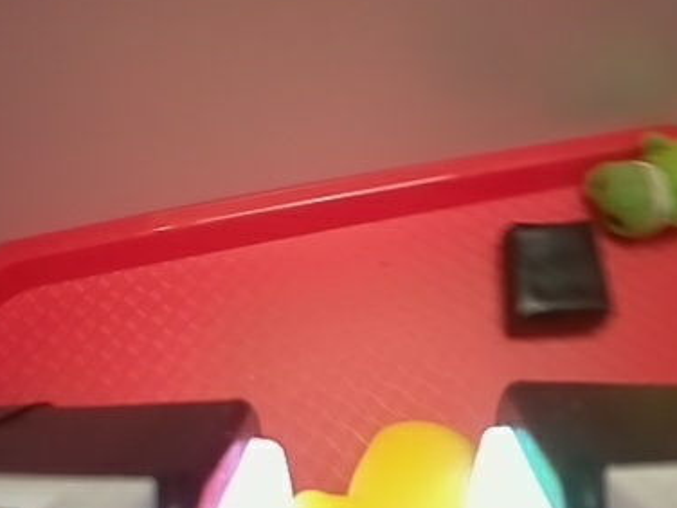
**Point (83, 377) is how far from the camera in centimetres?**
I'd estimate 26.8 centimeters.

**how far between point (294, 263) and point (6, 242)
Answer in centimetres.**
roughly 14.1 centimeters

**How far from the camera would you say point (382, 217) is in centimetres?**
Maybe 29.6 centimeters.

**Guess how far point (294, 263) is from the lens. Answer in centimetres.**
The camera is 28.8 centimeters from point (294, 263).

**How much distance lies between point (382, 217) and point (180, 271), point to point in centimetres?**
Close to 10.2 centimeters.

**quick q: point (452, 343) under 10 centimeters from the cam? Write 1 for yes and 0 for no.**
0

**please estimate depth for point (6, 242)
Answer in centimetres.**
Roughly 28.7 centimeters from the viewpoint.

